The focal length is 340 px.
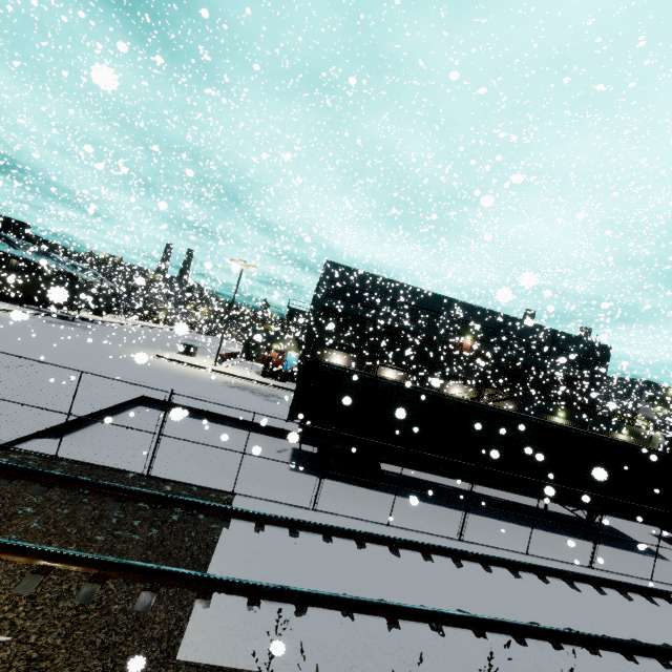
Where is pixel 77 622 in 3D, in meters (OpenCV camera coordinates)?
(-3.17, 3.51, 4.12)

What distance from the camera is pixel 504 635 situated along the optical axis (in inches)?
225

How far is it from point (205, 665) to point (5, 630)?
229 cm

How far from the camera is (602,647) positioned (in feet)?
19.9

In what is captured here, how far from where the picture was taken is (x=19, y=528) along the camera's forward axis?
17.3ft

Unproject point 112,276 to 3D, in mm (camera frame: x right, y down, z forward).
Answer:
(-50137, -13330, 75500)

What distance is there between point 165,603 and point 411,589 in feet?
14.0

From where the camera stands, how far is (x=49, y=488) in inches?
254

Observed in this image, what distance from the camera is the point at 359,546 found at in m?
7.28

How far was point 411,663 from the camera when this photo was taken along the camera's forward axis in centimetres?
477

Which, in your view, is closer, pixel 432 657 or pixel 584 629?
pixel 432 657

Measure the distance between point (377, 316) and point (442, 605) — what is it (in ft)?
122

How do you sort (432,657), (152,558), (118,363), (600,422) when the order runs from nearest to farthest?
(432,657) → (152,558) → (118,363) → (600,422)

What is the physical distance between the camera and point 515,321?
147 ft

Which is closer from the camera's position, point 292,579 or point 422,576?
point 292,579

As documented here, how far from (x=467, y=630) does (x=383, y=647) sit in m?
1.72

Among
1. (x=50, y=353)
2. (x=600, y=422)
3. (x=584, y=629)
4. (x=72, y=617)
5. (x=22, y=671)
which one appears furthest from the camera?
(x=600, y=422)

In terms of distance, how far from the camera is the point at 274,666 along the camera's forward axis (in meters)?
4.24

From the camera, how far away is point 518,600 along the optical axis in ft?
22.8

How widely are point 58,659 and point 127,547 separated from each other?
6.02ft

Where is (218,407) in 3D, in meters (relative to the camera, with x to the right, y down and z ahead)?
(-5.60, 3.44, 16.08)

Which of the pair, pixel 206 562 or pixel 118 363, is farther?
pixel 118 363

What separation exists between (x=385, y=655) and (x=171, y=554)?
363cm
